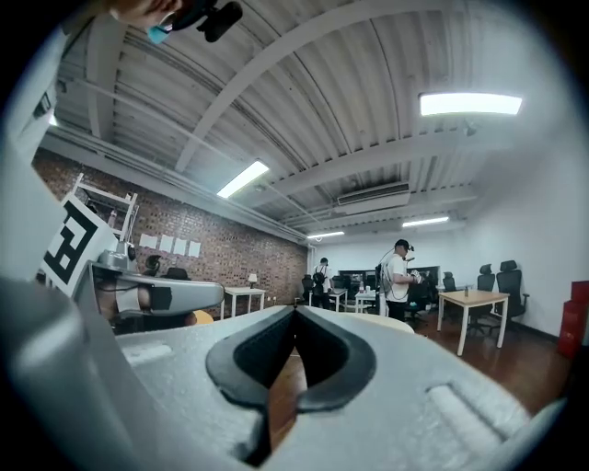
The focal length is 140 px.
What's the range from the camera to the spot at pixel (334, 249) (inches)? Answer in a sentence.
The distance from the camera to the spot at pixel (334, 249) is 214.4 inches.
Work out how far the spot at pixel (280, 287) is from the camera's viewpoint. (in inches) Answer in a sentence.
The estimated depth of the spot at pixel (280, 287) from the camera is 172.3 inches.
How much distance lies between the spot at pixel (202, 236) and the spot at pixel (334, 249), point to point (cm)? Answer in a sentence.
The segment joining the spot at pixel (202, 236) and the spot at pixel (334, 249) has a length of 454.1 centimeters.
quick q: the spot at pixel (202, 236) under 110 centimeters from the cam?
Nope
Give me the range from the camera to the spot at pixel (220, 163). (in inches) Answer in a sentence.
The spot at pixel (220, 163) lies at roughly 82.1 inches from the camera.
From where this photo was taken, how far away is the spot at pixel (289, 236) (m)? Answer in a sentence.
The distance from the camera to the spot at pixel (289, 236) is 4.996 meters.
